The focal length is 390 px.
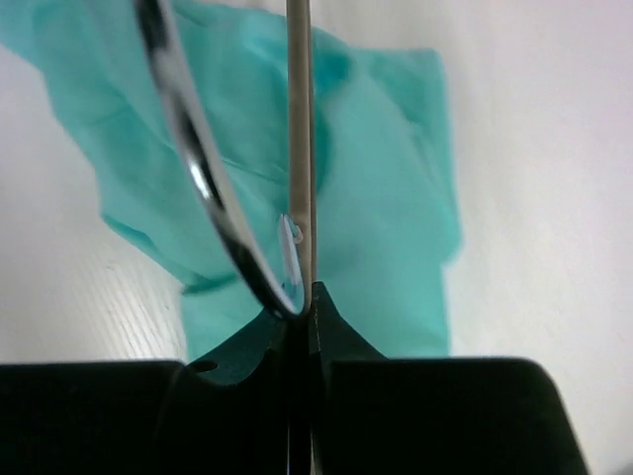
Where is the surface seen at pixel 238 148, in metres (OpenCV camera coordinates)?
(-0.043, -0.050, 0.213)

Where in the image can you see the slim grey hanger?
(299,119)

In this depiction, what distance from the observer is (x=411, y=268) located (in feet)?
0.802

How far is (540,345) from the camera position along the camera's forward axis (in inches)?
12.62

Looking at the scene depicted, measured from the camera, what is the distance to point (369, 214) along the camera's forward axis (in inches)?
8.99

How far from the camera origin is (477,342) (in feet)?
1.020

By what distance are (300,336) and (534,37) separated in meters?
0.323

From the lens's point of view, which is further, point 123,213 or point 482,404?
point 123,213

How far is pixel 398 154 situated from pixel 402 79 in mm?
89

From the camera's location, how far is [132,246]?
265 mm

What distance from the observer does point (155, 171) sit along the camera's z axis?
8.69 inches

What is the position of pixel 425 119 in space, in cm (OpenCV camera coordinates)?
(7.8, -8.8, 28.4)

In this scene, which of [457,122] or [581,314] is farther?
[581,314]

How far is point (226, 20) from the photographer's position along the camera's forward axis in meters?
0.232

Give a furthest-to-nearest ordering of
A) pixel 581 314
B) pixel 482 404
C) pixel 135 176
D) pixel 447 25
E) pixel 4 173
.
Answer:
1. pixel 581 314
2. pixel 447 25
3. pixel 4 173
4. pixel 135 176
5. pixel 482 404

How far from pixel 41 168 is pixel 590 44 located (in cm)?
41.8

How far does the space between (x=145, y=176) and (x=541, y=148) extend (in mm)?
291

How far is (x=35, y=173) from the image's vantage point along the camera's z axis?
252 mm
